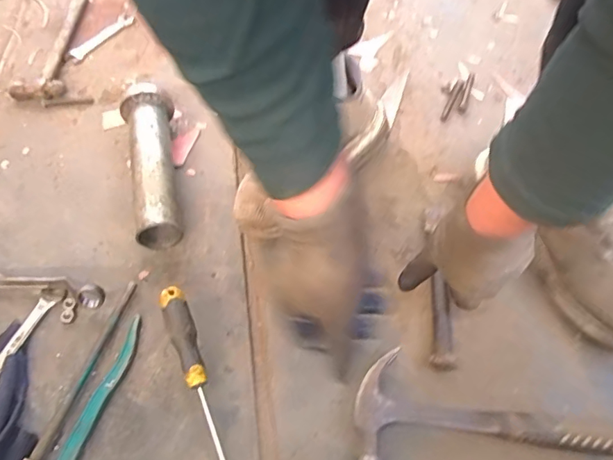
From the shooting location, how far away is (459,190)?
27.42 inches

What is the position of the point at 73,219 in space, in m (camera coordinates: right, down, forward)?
(-0.332, -0.014, 0.676)

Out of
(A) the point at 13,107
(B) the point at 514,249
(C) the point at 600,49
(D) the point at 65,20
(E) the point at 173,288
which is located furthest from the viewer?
(D) the point at 65,20

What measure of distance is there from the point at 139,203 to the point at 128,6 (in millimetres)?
535

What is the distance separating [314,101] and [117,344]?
41.6cm

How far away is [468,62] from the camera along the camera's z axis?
0.836 m

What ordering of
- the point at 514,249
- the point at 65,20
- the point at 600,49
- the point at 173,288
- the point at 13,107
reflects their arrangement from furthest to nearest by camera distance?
the point at 65,20
the point at 13,107
the point at 173,288
the point at 514,249
the point at 600,49

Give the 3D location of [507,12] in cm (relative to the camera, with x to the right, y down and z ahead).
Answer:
(36.3, -39.3, 90.0)

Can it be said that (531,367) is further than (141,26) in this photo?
No

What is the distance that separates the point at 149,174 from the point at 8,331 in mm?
260

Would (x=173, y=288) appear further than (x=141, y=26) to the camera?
No

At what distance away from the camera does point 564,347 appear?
0.574 metres

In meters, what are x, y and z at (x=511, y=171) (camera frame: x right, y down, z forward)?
(0.146, -0.042, 0.355)

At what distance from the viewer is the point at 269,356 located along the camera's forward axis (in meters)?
0.569

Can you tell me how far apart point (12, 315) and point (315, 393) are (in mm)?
392

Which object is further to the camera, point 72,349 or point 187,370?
point 72,349

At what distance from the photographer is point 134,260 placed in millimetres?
638

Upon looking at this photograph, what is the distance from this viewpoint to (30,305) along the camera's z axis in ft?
1.976

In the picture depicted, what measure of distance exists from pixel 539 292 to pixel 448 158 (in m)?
0.233

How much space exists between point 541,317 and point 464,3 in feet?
2.015

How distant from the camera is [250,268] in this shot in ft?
2.081

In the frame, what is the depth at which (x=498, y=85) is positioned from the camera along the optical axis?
0.802 meters

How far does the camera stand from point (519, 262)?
1.634 ft
